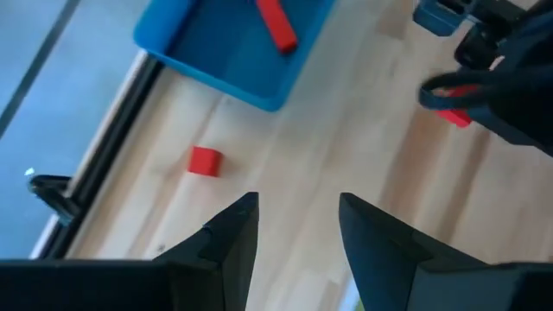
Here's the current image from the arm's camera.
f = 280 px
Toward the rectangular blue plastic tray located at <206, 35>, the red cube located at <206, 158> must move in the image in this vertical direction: up.
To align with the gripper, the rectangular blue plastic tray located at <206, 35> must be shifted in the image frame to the right.
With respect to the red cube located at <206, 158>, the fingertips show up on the right side of the frame.
